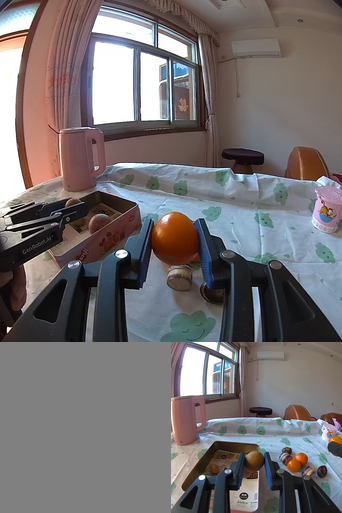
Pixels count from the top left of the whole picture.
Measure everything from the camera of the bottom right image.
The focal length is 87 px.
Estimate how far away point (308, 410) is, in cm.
219.8
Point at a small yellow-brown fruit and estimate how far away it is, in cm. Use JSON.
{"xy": [214, 468], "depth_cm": 19.4}
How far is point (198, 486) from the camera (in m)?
0.052
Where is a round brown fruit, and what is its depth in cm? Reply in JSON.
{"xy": [254, 462], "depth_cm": 10.2}
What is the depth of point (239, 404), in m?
2.329
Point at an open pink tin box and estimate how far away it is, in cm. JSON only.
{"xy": [235, 444], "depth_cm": 27.0}
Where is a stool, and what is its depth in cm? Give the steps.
Location: (260, 411)
Edge pixels: (249, 411), (272, 412)
Size in pixels = sqrt((272 - 249)^2 + (412 - 411)^2) = 23 px
Physical size ≈ 56.7 cm
Distance from the camera = focal length * physical size / size in pixels = 87 * 56.7 / 23 = 214.5 cm
